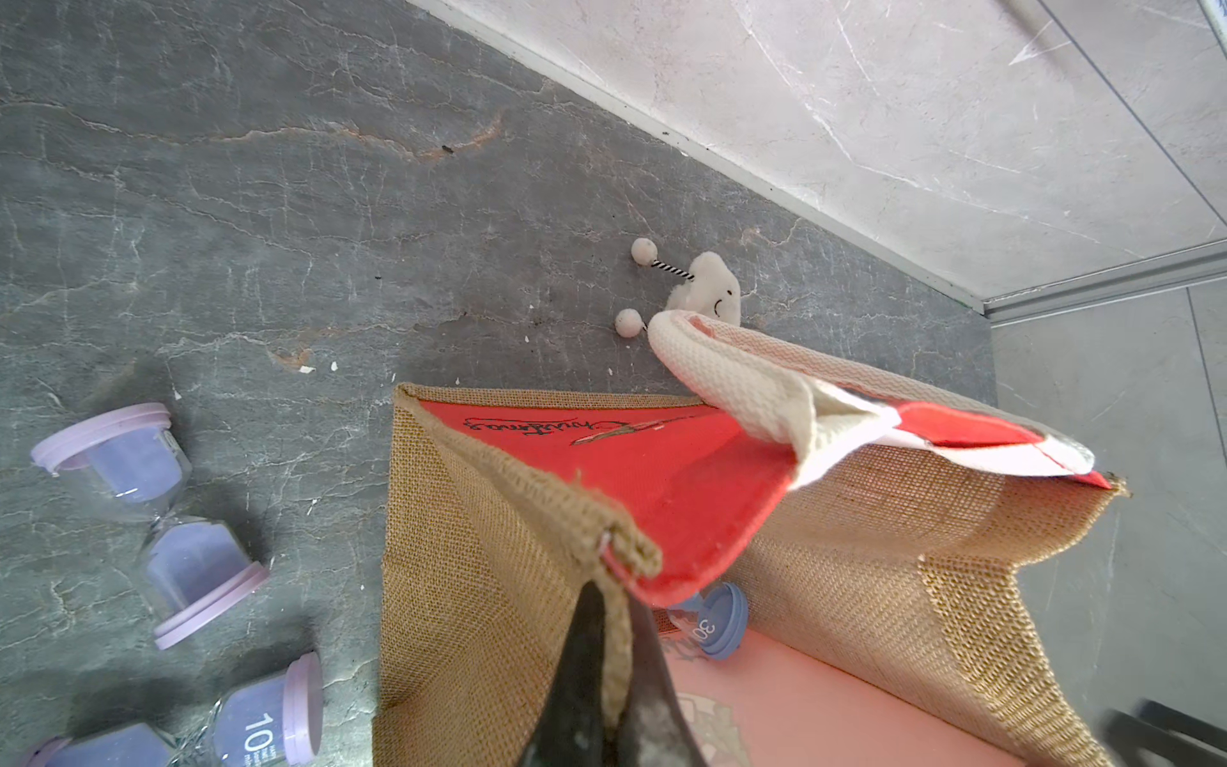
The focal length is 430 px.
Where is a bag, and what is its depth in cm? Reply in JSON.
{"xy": [871, 581], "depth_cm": 19.2}
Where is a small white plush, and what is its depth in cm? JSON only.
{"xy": [709, 294], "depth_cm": 35.7}
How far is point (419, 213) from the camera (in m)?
0.30
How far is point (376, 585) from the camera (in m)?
0.26
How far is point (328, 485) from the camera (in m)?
0.25
